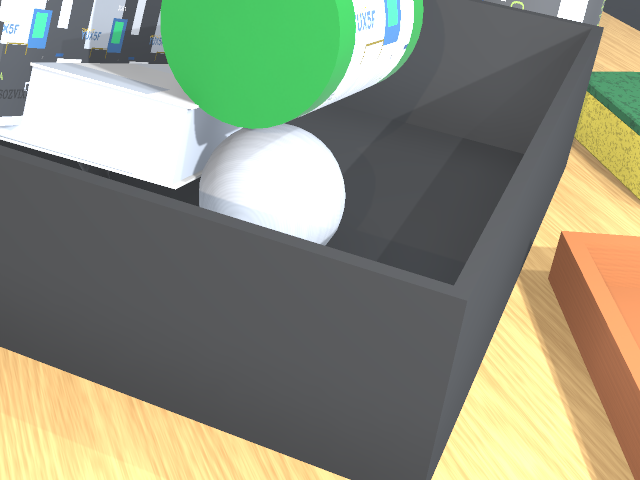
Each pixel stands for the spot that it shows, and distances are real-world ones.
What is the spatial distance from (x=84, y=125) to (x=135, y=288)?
8.3cm

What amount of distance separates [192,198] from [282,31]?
0.395 ft

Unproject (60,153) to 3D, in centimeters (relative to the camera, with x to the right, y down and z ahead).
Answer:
(-9.4, -3.1, 34.1)

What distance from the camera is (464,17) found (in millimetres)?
470

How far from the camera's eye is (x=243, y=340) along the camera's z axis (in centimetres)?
27.7

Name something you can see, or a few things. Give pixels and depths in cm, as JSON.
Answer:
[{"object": "ball", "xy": [276, 182], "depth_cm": 33.9}]

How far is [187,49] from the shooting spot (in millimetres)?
330

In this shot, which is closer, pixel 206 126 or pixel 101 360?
pixel 101 360

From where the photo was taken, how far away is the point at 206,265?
0.269m

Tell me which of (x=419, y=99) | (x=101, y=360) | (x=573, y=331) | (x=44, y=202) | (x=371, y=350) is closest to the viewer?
(x=371, y=350)

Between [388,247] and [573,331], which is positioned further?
[388,247]

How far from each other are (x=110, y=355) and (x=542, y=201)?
0.195 m

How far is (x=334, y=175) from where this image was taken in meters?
0.353

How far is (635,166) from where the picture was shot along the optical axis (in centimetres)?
46.5

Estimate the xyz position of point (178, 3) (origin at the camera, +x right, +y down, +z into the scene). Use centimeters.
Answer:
(-4.9, -8.2, 32.6)

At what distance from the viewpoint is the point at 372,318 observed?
0.837ft

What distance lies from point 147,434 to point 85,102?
0.122 m

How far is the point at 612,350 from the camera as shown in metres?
0.324
